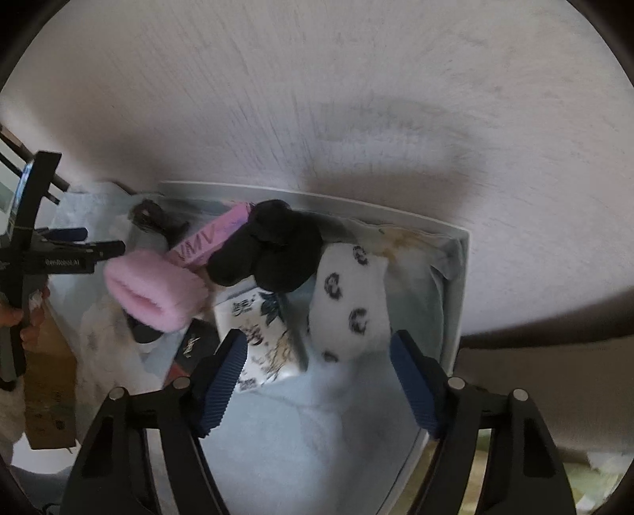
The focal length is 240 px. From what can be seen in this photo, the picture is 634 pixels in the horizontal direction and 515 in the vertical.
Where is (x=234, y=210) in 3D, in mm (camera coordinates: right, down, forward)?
(-59, -41, 165)

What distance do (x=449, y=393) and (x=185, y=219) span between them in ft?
0.748

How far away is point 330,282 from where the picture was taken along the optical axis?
5.42 inches

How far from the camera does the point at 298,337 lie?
148mm

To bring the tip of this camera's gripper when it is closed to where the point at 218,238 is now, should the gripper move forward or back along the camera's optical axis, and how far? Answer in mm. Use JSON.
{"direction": "forward", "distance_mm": 33}

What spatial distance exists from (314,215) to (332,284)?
0.046m

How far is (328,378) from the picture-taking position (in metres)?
0.141

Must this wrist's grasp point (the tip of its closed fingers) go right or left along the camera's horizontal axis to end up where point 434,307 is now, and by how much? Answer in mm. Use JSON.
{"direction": "right", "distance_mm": 69}

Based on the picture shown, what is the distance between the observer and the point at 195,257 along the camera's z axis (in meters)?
0.161

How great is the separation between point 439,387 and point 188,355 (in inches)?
5.99

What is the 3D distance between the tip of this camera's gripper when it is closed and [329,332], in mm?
7

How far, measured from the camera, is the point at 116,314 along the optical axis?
192 millimetres

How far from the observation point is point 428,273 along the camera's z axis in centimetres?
13.7

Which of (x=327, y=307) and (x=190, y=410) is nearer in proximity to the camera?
(x=190, y=410)

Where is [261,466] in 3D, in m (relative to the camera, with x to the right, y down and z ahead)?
(-0.040, 0.142, 0.129)

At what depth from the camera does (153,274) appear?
0.428 ft

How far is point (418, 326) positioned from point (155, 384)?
215mm

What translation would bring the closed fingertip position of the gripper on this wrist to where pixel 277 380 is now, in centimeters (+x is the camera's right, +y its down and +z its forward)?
(-2.5, 3.3, 0.9)

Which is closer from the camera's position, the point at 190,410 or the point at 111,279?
the point at 190,410

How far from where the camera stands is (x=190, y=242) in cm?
16.6

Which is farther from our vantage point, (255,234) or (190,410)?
(255,234)

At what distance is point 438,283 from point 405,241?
3.3 cm

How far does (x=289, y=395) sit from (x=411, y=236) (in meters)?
0.125

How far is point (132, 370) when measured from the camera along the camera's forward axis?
0.555 ft

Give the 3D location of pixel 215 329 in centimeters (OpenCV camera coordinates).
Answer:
(-6.8, 4.1, 15.0)
